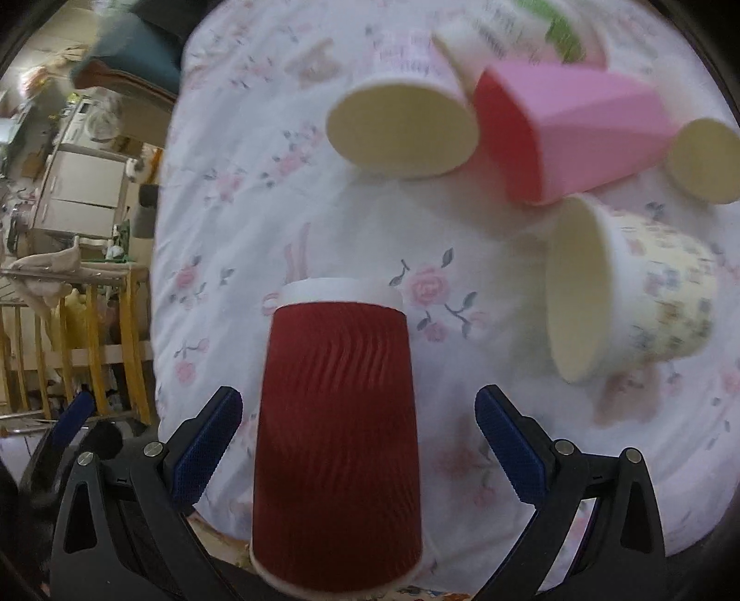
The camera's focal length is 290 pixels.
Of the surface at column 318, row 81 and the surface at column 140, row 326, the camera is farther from the surface at column 140, row 326.
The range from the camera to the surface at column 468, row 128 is 3.9in.
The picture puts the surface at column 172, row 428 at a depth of 7.6in.
